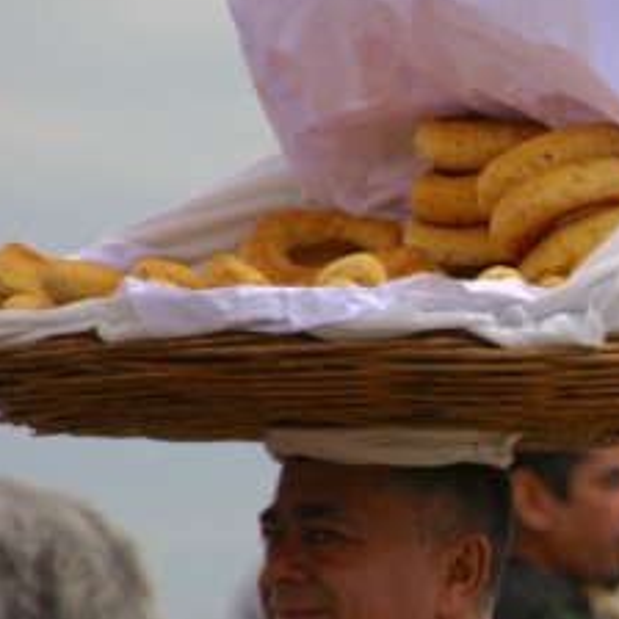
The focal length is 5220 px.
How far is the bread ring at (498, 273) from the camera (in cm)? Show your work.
Edge pixels: (473, 278), (522, 278)
Physical span ≈ 6.0 cm
Span in the image = 522 - 473 = 49 px
Distance from the camera = focal length × physical span / span in the image = 5220 × 6.0 / 49 = 639.2 cm
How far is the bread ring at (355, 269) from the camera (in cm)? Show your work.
Edge pixels: (313, 278), (388, 278)
Physical span ≈ 9.0 cm
Span in the image = 388 - 313 = 75 px
Distance from the camera = focal length × physical span / span in the image = 5220 × 9.0 / 75 = 626.4 cm
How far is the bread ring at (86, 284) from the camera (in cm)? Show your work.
Edge pixels: (42, 285), (120, 272)
Physical span ≈ 9.8 cm
Span in the image = √((120 - 42)² + (285 - 272)²) = 79 px
Distance from the camera = focal length × physical span / span in the image = 5220 × 9.8 / 79 = 647.5 cm
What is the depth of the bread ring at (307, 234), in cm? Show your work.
Edge pixels: (240, 247), (399, 245)
Physical span ≈ 22.6 cm
Span in the image = √((399 - 240)² + (247 - 245)²) = 159 px
Distance from the camera = focal length × physical span / span in the image = 5220 × 22.6 / 159 = 742.0 cm
